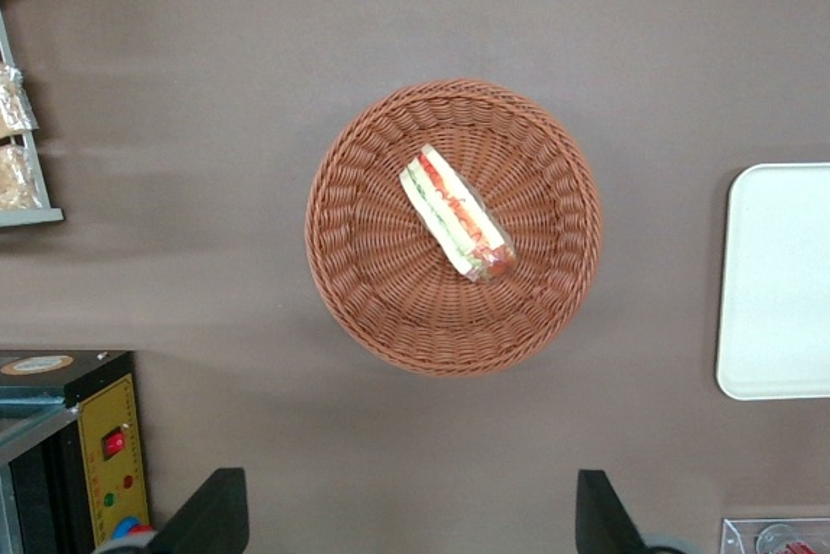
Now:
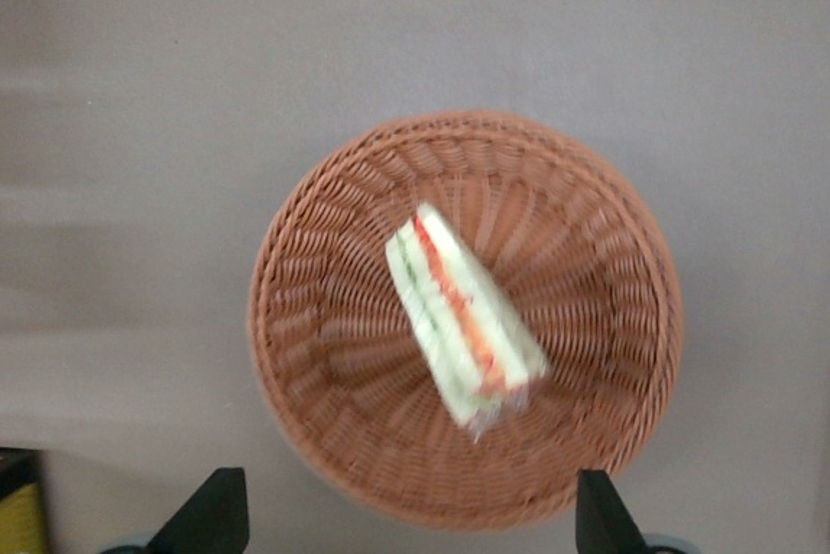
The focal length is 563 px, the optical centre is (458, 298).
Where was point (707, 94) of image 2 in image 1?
[612, 68]
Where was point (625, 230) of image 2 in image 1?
[561, 157]
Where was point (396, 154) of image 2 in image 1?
[407, 110]
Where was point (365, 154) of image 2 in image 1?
[386, 110]
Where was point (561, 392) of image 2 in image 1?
[524, 278]
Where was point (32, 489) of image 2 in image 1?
[127, 379]
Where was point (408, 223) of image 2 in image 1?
[414, 160]
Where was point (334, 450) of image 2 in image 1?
[367, 325]
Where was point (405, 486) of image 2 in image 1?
[418, 349]
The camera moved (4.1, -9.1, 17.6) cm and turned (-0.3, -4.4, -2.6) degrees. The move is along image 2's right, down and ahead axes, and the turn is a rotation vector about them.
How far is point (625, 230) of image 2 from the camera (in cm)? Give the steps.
Same point in image 1: (561, 157)
Lens distortion: small
Corrected for the turn = (561, 157) rotated by (0.3, 4.4, 2.6) degrees = (613, 157)
Parallax in y = 157 - 230 = -73 px
Pixels from centre = 157 - 298 = -141 px
Depth = (focal length * move down - pixels from centre * move ahead) / parallax = (563 * (-9.1) - (-141) * 17.6) / (-73) = (-5123.3 - (-2481.6)) / (-73) = -2641.7 / (-73) = 36.2 cm
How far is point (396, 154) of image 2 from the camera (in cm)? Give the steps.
Same point in image 1: (407, 110)
Lens distortion: small
Corrected for the turn = (407, 110) rotated by (0.3, 4.4, 2.6) degrees = (459, 106)
Parallax in x = 459 - 396 = 63 px
Pixels from centre = 459 - 458 = 1 px
Depth = (focal length * move right - pixels from centre * move ahead) / parallax = (563 * 4.1 - 1 * 17.6) / 63 = (2308.3 - 17.6) / 63 = 2290.7 / 63 = 36.4 cm
